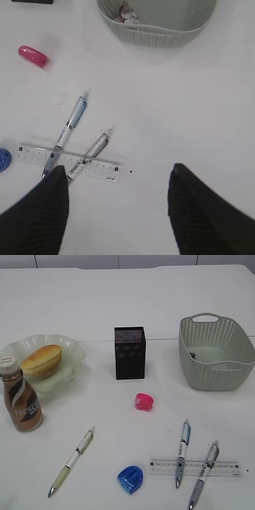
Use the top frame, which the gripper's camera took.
Measured from the camera, the spot at (185, 33) is 31.7 cm away.
The camera is separated from the spot at (200, 182) by 10.1 cm.
Between the ruler near (102, 169) and the spot at (200, 182), the distance is 30.5 cm.
The z-distance from the camera to the ruler near (102, 169) is 39.5 cm.
The spot at (159, 229) sits 39.5 cm from the camera.
